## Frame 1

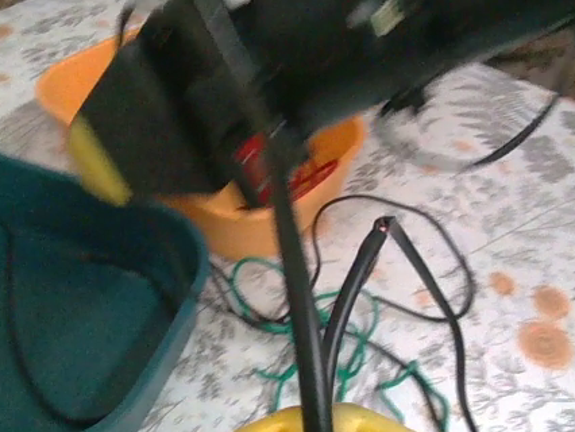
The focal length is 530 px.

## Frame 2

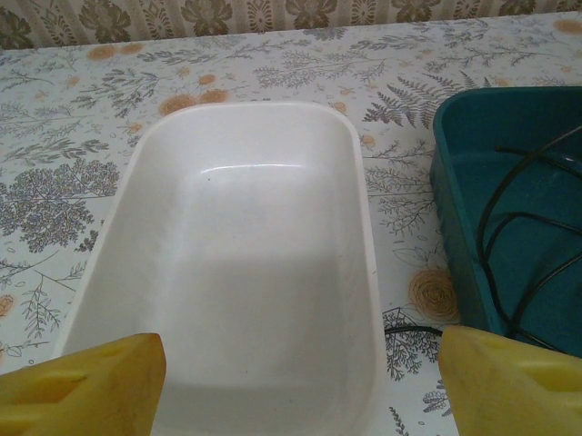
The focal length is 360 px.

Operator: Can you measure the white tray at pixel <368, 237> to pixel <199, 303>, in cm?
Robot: 13.0 centimeters
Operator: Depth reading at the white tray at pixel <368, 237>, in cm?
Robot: 20.0 centimeters
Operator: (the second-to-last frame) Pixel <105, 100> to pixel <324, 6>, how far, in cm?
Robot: 7.9 centimeters
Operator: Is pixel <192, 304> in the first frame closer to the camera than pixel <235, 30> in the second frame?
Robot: yes
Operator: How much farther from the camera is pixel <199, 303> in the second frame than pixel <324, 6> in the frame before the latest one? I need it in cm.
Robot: 9.1 centimeters
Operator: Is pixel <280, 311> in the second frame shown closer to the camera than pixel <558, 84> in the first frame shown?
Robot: yes
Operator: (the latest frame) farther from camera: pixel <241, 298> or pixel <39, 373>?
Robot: pixel <241, 298>
